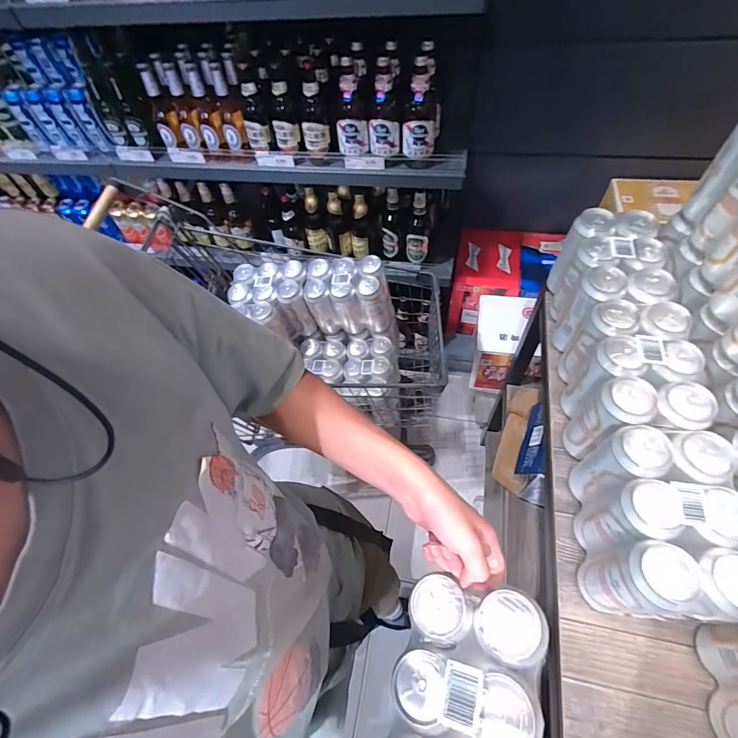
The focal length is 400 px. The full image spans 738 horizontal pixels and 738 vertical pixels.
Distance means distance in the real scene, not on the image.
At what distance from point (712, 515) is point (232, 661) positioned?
1.588ft

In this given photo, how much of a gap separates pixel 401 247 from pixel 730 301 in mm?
920

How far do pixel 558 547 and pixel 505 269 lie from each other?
116.6 centimetres

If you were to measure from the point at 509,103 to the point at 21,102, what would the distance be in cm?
140.1

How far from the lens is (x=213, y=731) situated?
0.266m

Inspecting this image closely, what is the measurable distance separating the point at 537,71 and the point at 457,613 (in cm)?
134.7

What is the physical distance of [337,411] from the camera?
43.6cm

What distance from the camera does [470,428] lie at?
159.8 cm

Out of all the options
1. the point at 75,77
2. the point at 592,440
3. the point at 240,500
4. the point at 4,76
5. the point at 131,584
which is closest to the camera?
the point at 131,584

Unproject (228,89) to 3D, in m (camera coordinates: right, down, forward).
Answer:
(-0.340, -0.679, 0.972)

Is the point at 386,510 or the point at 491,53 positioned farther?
the point at 386,510

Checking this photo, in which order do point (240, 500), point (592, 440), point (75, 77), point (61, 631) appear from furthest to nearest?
point (75, 77), point (592, 440), point (240, 500), point (61, 631)

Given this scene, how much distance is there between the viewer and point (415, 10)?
72.4cm

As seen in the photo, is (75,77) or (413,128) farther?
(75,77)

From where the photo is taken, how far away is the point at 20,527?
0.538 ft

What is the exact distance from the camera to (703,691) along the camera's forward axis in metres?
0.476

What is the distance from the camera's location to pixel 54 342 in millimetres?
206

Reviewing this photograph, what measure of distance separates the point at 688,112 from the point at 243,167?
4.190 feet

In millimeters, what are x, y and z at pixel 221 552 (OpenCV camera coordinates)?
(-101, 125, 273)

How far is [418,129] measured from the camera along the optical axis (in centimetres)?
93.2

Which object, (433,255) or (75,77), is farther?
(433,255)

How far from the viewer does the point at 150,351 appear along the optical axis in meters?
0.252

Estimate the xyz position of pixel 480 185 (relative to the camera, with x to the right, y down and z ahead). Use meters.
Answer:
(0.430, -0.704, 1.537)
